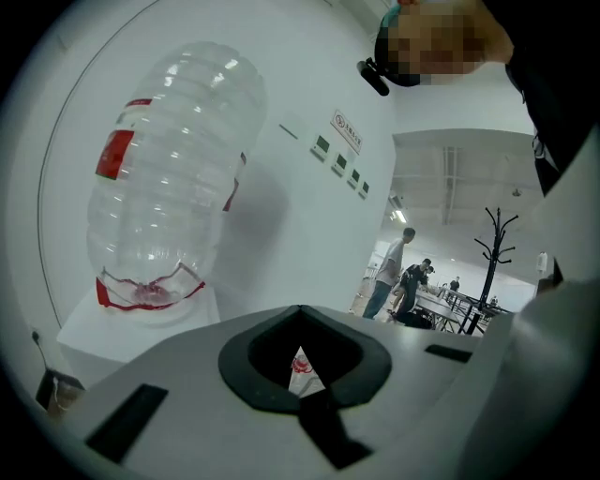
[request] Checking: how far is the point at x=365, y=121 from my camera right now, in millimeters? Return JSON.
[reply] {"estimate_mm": 698}
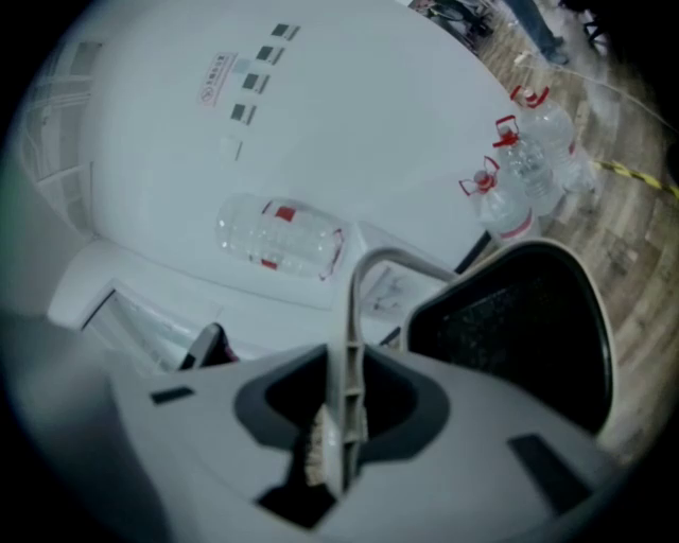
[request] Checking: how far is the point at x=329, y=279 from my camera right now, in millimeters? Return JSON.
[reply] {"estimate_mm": 655}
